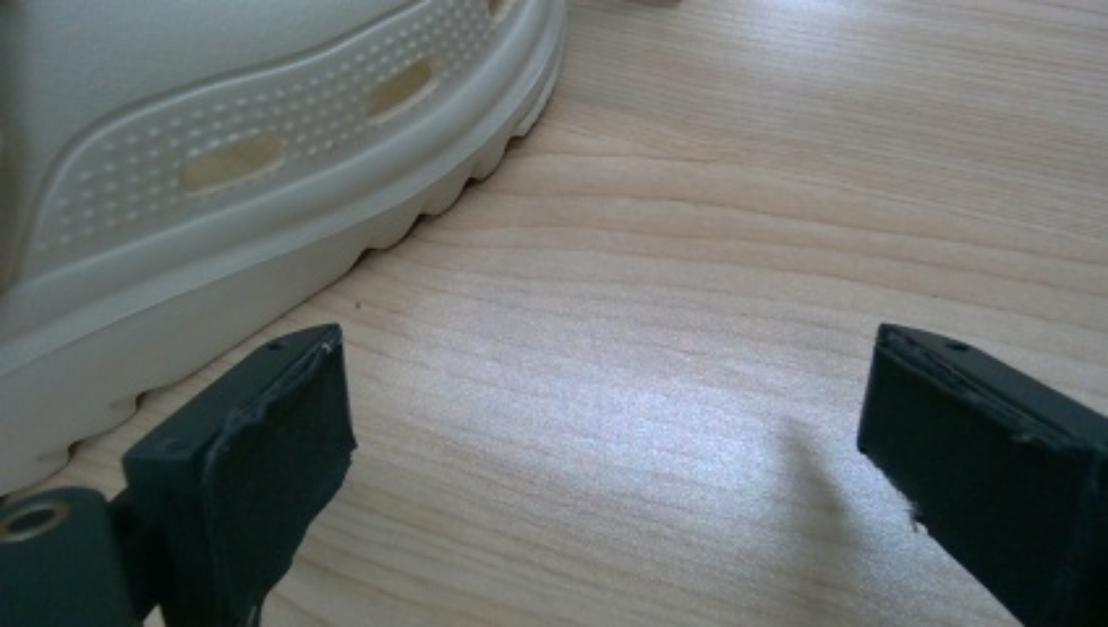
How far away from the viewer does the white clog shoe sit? From the viewpoint of this photo, the white clog shoe is 99 millimetres away.
